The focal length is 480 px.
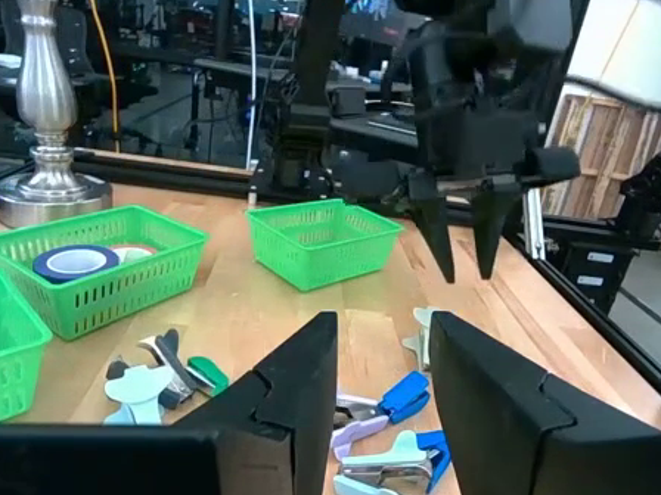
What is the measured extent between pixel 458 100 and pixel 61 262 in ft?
1.144

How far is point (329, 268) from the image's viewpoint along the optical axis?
0.516 m

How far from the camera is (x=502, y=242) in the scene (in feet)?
2.511

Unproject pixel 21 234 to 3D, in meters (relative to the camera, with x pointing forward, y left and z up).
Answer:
(0.416, 0.269, 0.011)

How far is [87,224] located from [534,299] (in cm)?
50.8

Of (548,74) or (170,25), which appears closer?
(548,74)

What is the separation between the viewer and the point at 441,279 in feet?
1.939

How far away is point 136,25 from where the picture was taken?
9.097 feet

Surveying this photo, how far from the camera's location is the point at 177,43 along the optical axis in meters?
2.830

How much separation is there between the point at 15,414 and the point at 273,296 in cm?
24.0

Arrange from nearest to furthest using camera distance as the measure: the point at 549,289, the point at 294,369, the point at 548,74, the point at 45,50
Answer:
the point at 294,369, the point at 45,50, the point at 549,289, the point at 548,74

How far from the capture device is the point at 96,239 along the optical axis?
1.578ft

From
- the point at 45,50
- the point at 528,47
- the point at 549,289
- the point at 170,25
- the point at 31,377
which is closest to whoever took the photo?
the point at 31,377

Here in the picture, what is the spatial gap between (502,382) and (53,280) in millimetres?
391

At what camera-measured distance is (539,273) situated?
0.658 meters

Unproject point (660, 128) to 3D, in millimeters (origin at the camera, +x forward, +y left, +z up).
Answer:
(3175, -2235, 805)

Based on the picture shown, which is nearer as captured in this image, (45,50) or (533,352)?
(533,352)

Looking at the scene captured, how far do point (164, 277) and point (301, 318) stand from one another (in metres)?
0.132

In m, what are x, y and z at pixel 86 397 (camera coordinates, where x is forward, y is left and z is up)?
(0.318, 0.162, -0.100)

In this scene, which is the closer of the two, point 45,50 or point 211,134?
point 45,50

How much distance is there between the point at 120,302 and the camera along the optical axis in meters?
0.404

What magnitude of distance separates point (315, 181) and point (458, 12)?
408mm

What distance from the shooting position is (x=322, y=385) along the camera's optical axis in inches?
3.09
